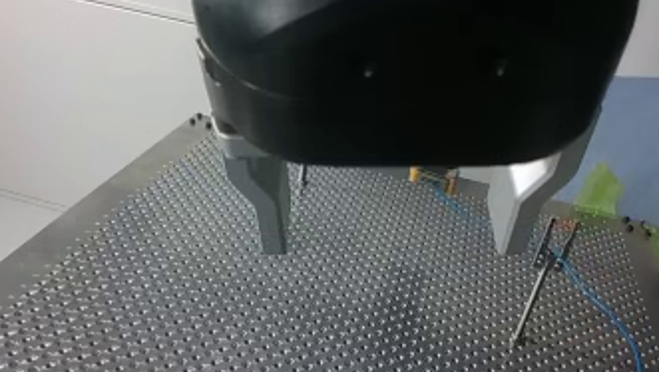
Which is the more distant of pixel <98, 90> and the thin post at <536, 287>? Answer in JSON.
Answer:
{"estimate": "pixel <98, 90>"}
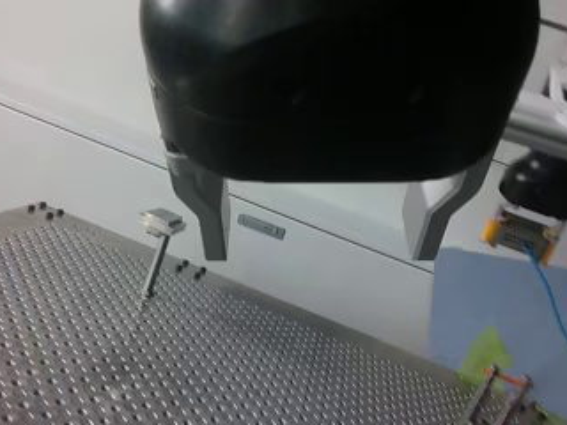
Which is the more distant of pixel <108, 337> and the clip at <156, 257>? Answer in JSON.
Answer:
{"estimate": "clip at <156, 257>"}
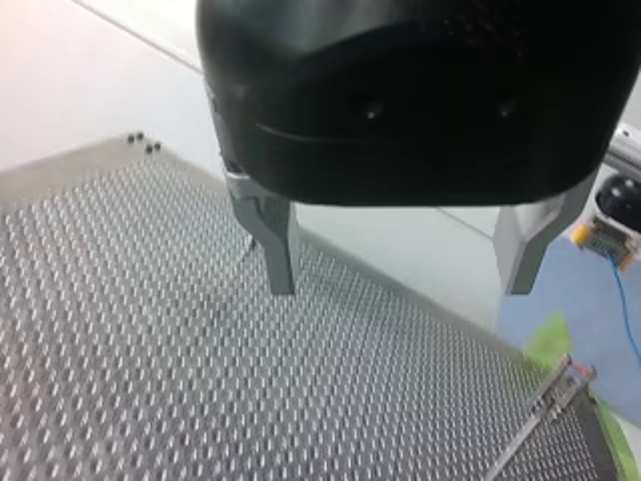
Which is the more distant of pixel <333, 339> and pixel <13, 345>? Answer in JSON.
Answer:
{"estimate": "pixel <333, 339>"}
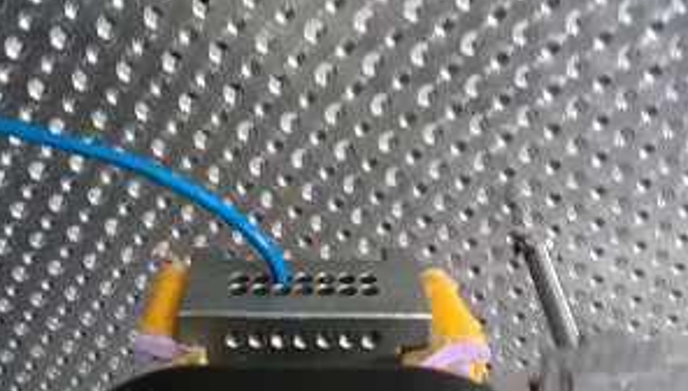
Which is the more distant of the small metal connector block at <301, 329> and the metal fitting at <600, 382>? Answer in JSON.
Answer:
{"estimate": "metal fitting"}
